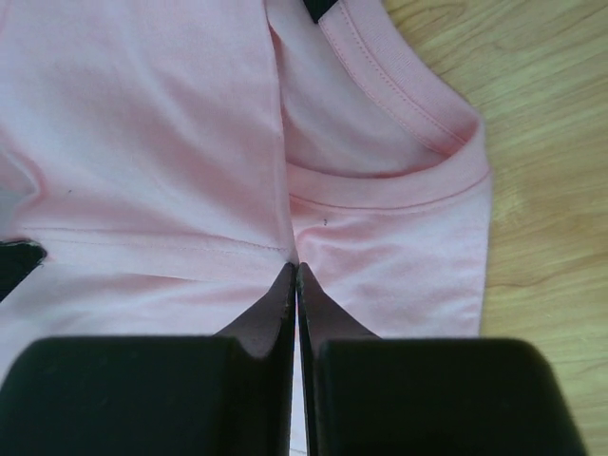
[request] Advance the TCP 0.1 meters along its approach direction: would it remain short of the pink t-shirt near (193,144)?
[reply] no
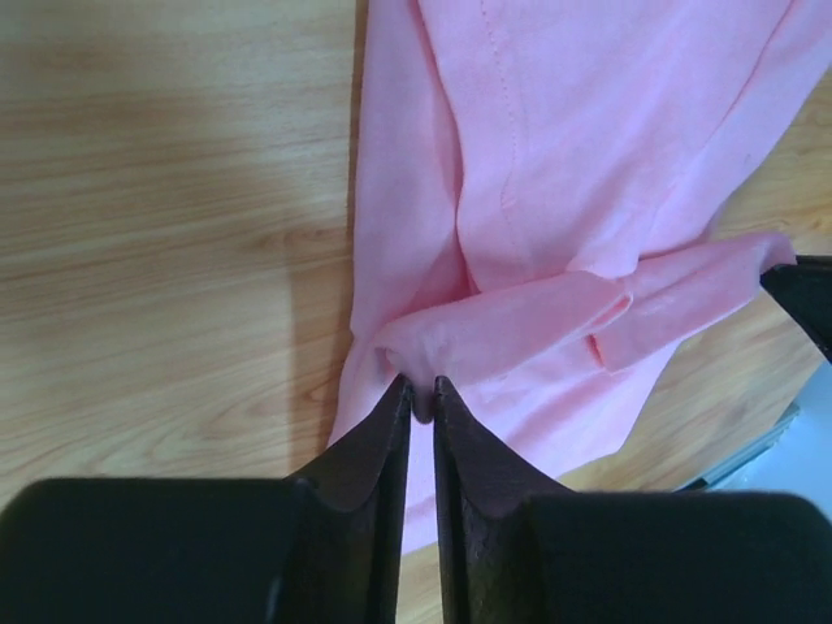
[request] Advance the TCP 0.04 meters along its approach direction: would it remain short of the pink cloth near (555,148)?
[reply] yes
